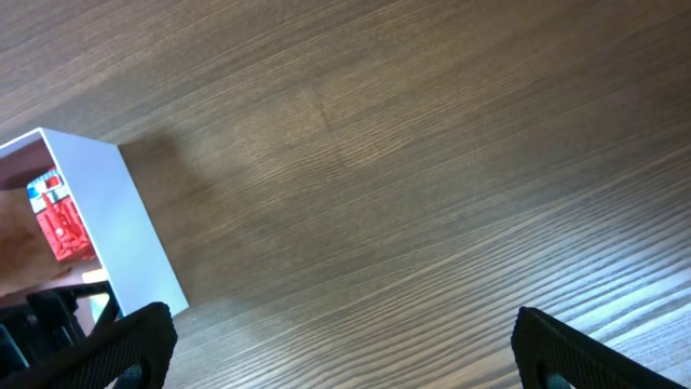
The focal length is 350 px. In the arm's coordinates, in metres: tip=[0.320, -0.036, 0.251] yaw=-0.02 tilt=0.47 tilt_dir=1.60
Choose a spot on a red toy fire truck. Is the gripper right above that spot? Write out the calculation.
Red toy fire truck: pixel (58, 217)
Spot straight below the gripper: (349, 237)
Gap right in the picture ≈ -0.253 m
Gap up in the picture ≈ 0.019 m
Picture right, in the arm's axes = (cos(yaw), sin(yaw)) = (cos(-0.02), sin(-0.02)) = (1.000, -0.020)
Picture up, in the arm's axes = (-sin(yaw), cos(yaw)) = (0.020, 1.000)
Move = gap right · picture right + gap up · picture up = -0.253 · (1.000, -0.020) + 0.019 · (0.020, 1.000) = (-0.253, 0.024) m
Target = tip + move = (0.320, -0.036) + (-0.253, 0.024) = (0.067, -0.012) m
Distance to move = √((-0.253)² + 0.024²) = 0.254 m
Lined up (within 0.02 m)? 0.254 ≥ 0.02, so no
